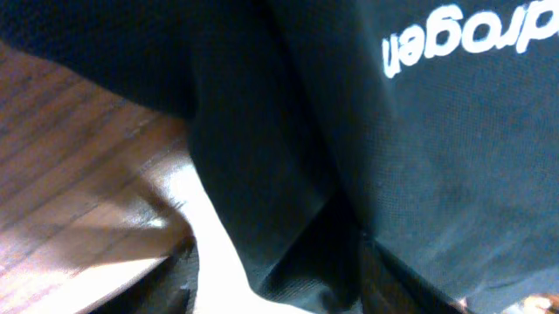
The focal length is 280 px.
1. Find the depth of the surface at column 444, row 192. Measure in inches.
Approx. 3.8 in
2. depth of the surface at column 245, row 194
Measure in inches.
Approx. 3.4 in
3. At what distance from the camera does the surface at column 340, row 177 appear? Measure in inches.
Approx. 3.3 in
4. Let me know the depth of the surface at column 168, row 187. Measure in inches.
Approx. 3.4 in
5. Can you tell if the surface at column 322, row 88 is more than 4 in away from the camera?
No
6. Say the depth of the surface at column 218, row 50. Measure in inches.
Approx. 2.6 in
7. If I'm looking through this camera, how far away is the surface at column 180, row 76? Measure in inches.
Approx. 2.8 in
